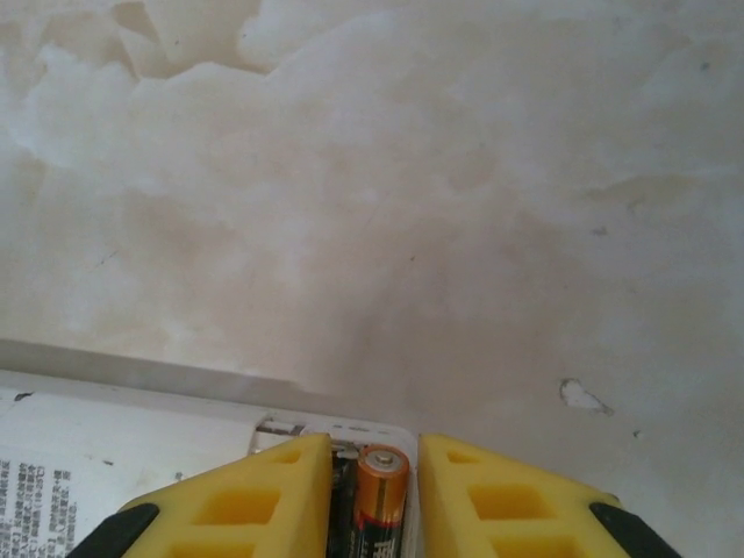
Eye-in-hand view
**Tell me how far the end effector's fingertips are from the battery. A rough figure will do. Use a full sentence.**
The gap between the jaw tips and the battery is about 0.01 m.

